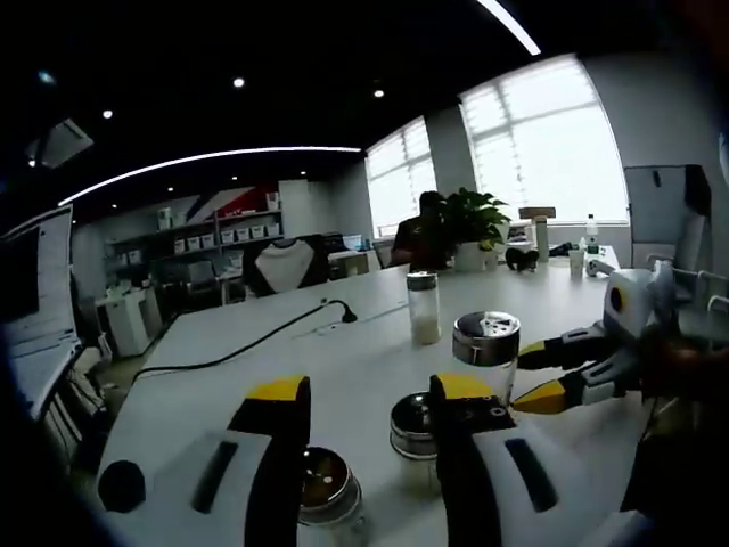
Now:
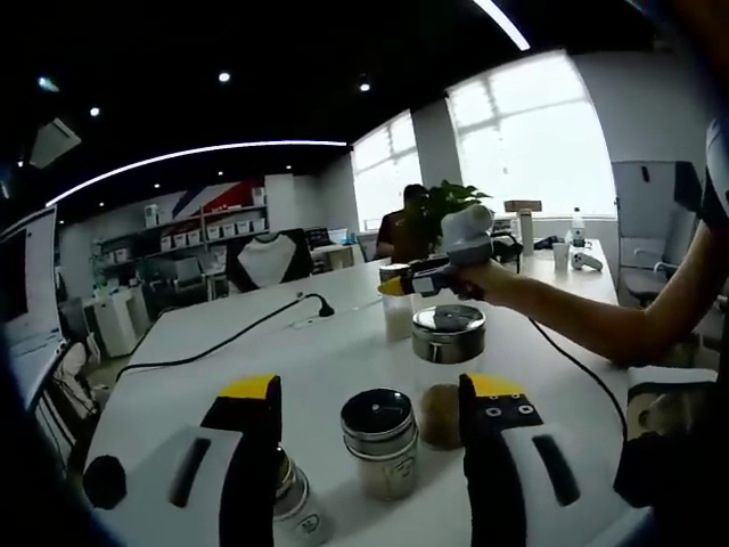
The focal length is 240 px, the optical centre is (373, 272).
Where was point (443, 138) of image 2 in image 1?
[457, 144]
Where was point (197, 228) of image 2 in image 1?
[211, 232]
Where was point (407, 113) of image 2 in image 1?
[420, 119]
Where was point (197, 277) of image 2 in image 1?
[211, 280]
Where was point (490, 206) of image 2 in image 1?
[506, 214]
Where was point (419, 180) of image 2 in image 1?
[434, 187]
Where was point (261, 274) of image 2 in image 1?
[278, 278]
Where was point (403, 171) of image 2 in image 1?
[418, 177]
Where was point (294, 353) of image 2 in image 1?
[319, 359]
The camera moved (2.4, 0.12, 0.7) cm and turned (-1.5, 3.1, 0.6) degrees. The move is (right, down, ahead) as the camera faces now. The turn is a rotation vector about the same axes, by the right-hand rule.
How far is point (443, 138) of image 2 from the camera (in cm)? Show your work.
Same point in image 1: (457, 144)
Lens distortion: too large to triangulate
Depth by eye ≈ 255.0 cm
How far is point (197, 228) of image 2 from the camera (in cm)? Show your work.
Same point in image 1: (211, 232)
Lens distortion: too large to triangulate
Depth by eye ≈ 394.8 cm
